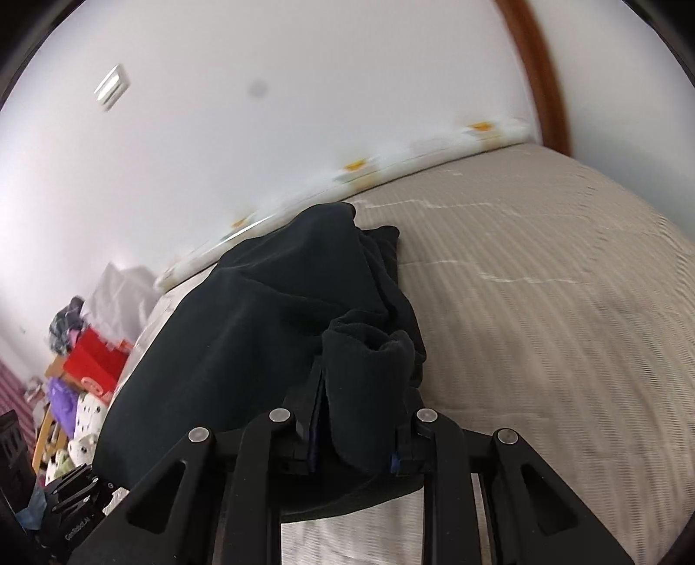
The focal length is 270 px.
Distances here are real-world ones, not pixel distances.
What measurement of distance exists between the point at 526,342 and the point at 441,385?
2.31 inches

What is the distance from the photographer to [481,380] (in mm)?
132

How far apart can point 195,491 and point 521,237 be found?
0.850 feet

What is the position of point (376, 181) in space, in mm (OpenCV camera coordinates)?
(39, -183, 412)

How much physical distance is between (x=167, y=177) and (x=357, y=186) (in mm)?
407

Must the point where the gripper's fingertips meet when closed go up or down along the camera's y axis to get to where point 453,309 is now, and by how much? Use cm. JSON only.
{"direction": "up", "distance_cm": 2.4}

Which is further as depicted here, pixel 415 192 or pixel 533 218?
pixel 415 192

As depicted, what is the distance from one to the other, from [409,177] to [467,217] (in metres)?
0.176

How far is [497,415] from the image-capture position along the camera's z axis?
0.114 metres

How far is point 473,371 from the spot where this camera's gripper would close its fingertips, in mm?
69

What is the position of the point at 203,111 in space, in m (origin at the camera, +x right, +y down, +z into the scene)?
(-0.281, -0.339, 0.359)

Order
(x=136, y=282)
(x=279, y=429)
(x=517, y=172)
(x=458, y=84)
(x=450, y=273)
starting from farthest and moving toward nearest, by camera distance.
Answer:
(x=136, y=282) → (x=458, y=84) → (x=517, y=172) → (x=450, y=273) → (x=279, y=429)

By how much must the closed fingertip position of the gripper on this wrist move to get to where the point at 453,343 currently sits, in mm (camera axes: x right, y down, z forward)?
(62, -4, 30)

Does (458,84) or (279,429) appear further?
(458,84)

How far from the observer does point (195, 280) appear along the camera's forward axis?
0.488m

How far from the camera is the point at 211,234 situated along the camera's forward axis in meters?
0.513

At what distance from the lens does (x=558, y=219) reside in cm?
19.1

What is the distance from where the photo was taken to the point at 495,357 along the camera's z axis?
0.454 feet

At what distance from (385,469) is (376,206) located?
341 mm

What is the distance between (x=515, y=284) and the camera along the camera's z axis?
16.7cm

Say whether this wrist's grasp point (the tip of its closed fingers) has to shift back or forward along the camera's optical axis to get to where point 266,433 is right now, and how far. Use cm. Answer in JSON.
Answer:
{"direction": "back", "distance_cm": 6.4}

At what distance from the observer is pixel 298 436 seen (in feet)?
0.225

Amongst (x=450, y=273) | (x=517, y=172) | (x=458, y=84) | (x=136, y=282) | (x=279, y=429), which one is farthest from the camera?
(x=136, y=282)

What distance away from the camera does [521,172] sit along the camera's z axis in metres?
0.278

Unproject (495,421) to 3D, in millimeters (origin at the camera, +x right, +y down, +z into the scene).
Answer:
(73, 66, 111)

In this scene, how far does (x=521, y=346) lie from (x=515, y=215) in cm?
15.2

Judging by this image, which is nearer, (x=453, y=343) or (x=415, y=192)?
(x=453, y=343)
